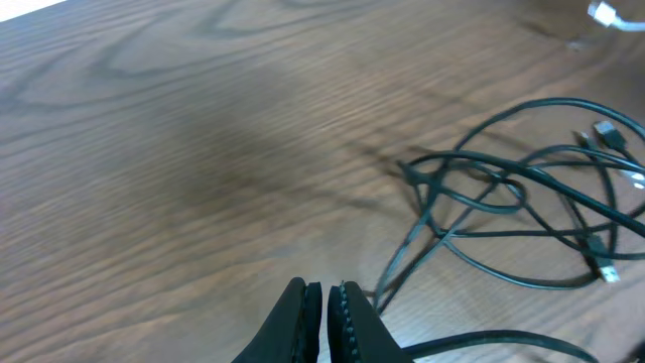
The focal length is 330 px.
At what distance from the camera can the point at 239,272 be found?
0.270 metres

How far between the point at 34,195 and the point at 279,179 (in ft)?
0.692

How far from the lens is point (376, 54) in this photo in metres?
0.347

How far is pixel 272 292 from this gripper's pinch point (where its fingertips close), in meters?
0.185

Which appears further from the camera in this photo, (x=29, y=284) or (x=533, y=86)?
(x=533, y=86)

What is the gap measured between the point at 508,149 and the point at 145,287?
351 millimetres

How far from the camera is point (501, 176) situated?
311mm

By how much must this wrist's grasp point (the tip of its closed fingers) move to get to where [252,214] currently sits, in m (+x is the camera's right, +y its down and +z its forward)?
(-0.062, -0.006, 0.190)

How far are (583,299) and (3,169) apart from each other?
51.8 cm

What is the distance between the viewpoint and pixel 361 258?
279 mm

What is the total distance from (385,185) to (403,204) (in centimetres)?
2.4

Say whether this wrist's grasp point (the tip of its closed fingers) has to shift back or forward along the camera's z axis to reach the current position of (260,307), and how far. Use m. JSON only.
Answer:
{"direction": "forward", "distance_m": 0.167}

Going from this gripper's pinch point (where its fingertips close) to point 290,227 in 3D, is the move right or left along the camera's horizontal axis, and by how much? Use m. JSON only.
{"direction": "left", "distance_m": 0.029}

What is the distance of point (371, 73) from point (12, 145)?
1.124 feet

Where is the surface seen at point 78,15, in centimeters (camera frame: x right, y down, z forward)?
(-25.9, -17.5, 34.0)

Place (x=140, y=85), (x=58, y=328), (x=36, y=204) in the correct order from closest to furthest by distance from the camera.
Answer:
(x=58, y=328)
(x=36, y=204)
(x=140, y=85)

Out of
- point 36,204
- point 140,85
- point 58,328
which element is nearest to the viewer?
point 58,328

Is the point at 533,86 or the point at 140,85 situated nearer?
the point at 140,85

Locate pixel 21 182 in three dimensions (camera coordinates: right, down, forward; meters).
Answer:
(-0.265, 0.000, 0.282)

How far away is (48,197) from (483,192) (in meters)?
0.388

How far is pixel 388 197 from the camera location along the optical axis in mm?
298

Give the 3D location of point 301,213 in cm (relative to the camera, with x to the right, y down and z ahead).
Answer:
(-2.0, 2.7, 28.8)

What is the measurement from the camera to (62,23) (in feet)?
1.100

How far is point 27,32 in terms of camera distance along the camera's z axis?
32.9 cm

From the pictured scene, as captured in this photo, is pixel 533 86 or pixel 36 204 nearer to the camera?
pixel 36 204

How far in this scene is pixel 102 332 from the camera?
250mm

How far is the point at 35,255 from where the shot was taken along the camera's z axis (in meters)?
0.264
